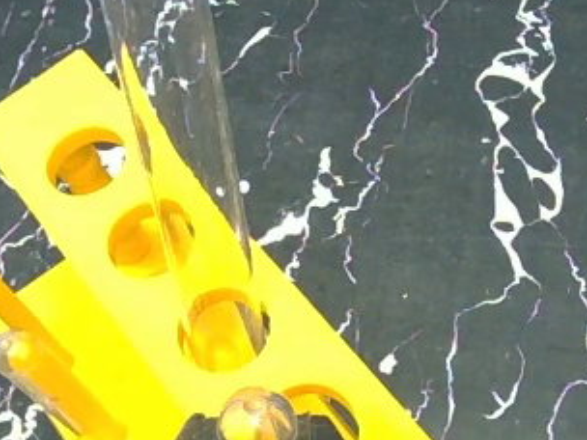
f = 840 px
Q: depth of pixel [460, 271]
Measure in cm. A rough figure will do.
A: It's roughly 29 cm from the lens.
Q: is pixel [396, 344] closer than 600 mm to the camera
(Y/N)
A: Y
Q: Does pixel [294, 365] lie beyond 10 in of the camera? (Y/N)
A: N
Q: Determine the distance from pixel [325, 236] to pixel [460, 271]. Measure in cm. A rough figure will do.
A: Looks like 5 cm.
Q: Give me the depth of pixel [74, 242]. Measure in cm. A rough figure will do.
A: Roughly 21 cm.
